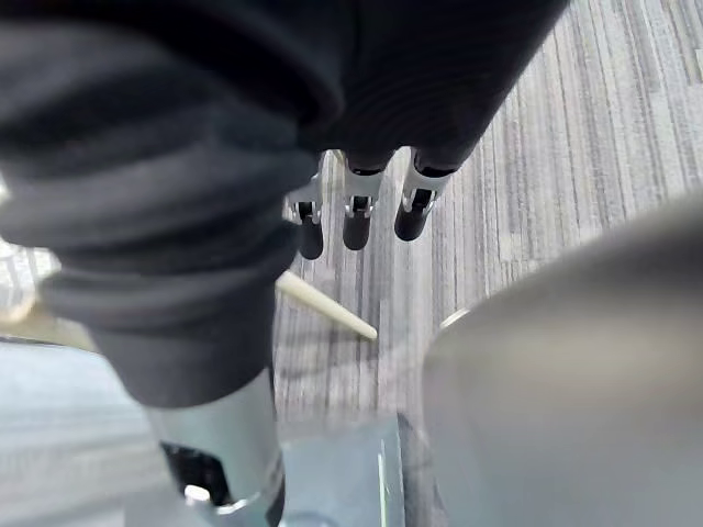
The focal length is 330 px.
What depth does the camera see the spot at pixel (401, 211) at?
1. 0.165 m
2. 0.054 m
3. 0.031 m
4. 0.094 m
1
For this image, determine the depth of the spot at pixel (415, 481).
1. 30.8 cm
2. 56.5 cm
2
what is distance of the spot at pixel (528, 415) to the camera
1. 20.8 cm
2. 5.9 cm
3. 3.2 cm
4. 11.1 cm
4
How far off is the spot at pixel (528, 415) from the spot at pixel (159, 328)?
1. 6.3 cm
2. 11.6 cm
2
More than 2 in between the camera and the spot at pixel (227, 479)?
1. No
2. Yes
2
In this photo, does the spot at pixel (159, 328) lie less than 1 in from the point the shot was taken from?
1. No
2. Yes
1
